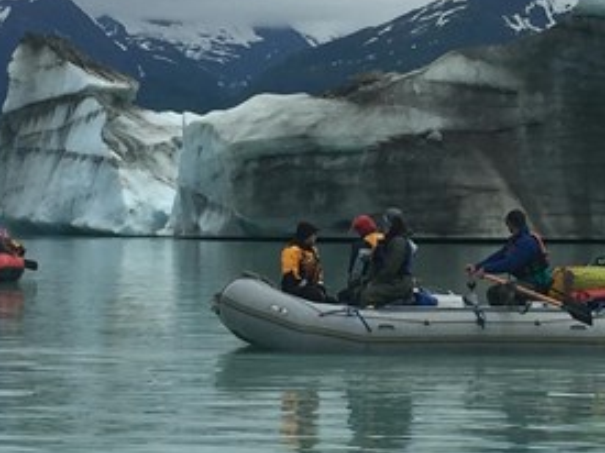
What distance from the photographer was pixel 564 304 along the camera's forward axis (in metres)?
22.3

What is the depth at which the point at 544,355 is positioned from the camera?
878 inches

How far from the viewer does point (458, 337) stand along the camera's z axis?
2199cm

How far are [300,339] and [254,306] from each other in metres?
0.76

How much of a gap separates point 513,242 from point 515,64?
52.8 metres

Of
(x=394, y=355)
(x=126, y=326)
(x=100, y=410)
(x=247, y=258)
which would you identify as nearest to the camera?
(x=100, y=410)

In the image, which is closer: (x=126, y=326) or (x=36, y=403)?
(x=36, y=403)

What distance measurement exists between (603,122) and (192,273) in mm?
28519

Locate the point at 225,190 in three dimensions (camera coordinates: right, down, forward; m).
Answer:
(-3.13, -1.48, 76.67)

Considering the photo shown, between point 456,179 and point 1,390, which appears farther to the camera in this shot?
point 456,179

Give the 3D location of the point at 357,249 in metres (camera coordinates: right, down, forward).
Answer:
(0.66, 0.28, 22.70)

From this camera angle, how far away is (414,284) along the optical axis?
22.8m

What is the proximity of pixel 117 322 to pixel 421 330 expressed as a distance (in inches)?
398

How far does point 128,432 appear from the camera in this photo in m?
16.3

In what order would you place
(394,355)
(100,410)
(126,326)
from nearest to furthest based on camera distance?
(100,410)
(394,355)
(126,326)

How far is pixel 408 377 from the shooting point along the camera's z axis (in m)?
20.4

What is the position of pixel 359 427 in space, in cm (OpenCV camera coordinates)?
(50, 176, 1649)

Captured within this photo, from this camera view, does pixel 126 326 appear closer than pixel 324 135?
Yes

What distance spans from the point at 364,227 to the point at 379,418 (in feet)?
18.9

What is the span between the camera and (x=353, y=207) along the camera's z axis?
241 ft

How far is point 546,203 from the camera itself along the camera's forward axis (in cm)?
7356

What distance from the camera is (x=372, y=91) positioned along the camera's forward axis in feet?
244

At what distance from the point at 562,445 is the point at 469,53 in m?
59.8
